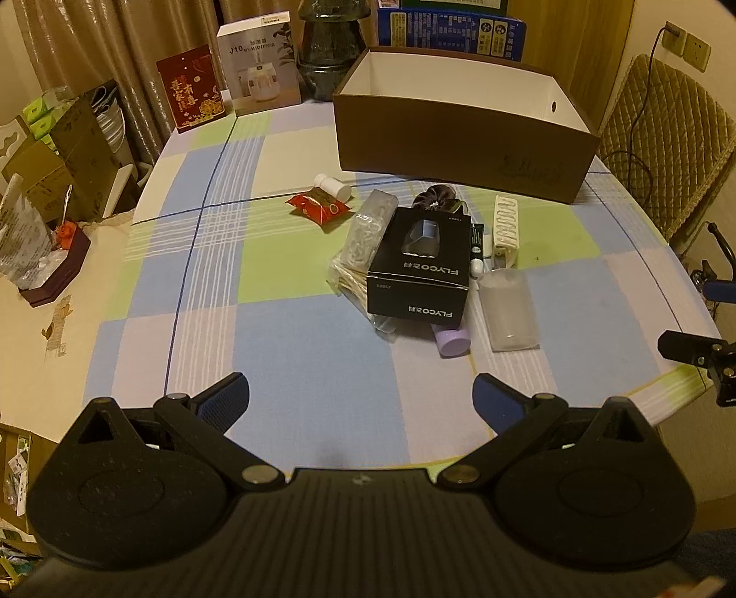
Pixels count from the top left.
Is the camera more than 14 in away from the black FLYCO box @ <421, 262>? no
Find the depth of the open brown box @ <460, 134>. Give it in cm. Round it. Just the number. 37
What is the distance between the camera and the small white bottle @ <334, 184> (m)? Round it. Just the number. 0.41
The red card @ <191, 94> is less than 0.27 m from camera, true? no
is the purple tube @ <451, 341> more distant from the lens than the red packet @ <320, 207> no
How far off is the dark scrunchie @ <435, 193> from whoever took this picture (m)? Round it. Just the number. 0.37
